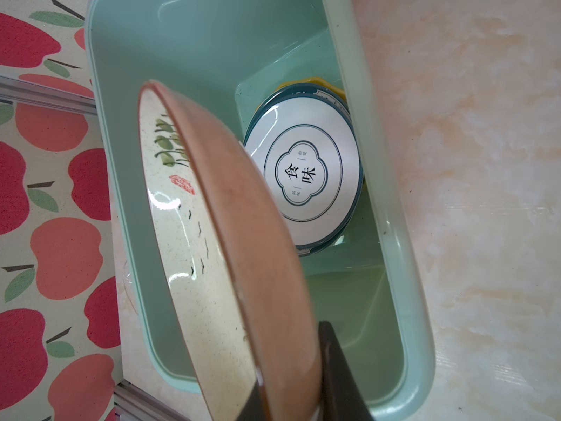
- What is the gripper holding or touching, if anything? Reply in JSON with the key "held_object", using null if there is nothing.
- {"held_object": "a cream plate or shallow dish with a painted plant design"}
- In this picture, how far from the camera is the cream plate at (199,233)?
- 186 mm
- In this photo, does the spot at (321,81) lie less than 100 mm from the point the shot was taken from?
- No
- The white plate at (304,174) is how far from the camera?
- 295 mm
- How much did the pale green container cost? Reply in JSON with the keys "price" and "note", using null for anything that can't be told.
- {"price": null, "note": "The photo doesn't show what the container cost."}
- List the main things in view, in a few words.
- Dish, green bin, round tin or jar, apple-patterned surface, gripper
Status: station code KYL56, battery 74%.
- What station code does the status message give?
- The station code is KYL56.
